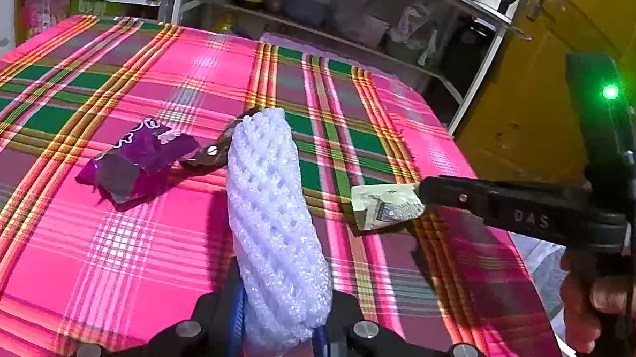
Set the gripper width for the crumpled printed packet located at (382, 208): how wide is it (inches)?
1.1in
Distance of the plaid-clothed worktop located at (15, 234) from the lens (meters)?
0.142m
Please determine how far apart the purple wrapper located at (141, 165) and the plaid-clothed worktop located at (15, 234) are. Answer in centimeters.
9.0cm
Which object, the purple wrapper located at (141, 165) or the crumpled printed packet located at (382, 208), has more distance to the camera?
the crumpled printed packet
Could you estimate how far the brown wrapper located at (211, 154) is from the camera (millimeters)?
218mm
